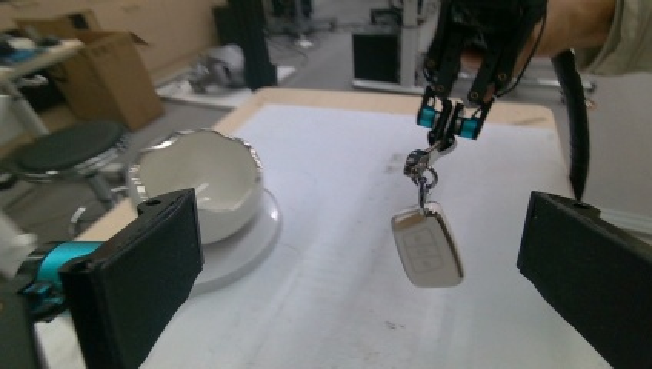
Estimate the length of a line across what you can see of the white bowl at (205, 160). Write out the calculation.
Real size ≈ 12.4 cm
Edges: (150, 148), (255, 211)
Size in pixels = √((255 − 150)² + (211 − 148)²) = 122 px
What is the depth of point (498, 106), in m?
0.575
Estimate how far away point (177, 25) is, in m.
2.815
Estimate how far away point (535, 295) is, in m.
0.298
